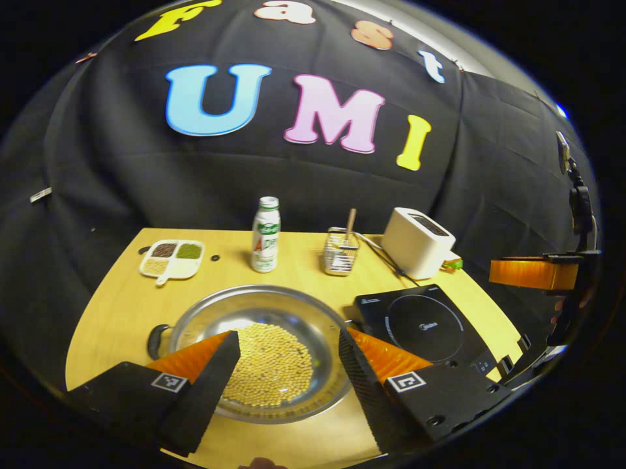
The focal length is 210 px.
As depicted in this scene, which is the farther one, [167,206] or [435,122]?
[435,122]

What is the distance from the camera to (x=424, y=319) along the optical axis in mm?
364

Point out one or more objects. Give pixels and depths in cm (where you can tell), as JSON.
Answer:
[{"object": "induction cooktop", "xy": [424, 326], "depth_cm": 34.6}, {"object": "bottle", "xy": [266, 234], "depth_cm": 45.2}, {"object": "toaster", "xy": [417, 242], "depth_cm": 55.4}, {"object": "tabletop", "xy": [117, 306], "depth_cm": 26.8}, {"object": "pot", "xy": [261, 352], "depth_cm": 28.9}, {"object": "wire basket", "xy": [340, 253]}]

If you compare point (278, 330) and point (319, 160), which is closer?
point (278, 330)

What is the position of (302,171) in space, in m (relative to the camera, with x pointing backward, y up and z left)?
(-0.704, 0.251, 0.031)

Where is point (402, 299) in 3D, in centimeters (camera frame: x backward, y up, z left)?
(-41.6, -16.1, -20.2)

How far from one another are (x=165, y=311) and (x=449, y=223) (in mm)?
1254

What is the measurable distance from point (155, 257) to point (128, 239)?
29.9 centimetres

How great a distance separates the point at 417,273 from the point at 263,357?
1.575ft

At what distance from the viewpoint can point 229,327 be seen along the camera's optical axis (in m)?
0.310

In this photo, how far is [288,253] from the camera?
1.998 feet

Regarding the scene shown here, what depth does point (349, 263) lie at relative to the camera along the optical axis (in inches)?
21.46

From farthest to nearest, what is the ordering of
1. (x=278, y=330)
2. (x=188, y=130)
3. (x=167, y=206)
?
1. (x=167, y=206)
2. (x=188, y=130)
3. (x=278, y=330)

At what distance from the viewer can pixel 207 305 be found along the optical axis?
0.965 ft

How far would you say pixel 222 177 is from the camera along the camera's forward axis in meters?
0.616

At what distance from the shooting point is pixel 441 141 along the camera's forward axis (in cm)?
82.8

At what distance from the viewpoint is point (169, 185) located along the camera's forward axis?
0.545 meters

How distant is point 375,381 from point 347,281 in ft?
1.536
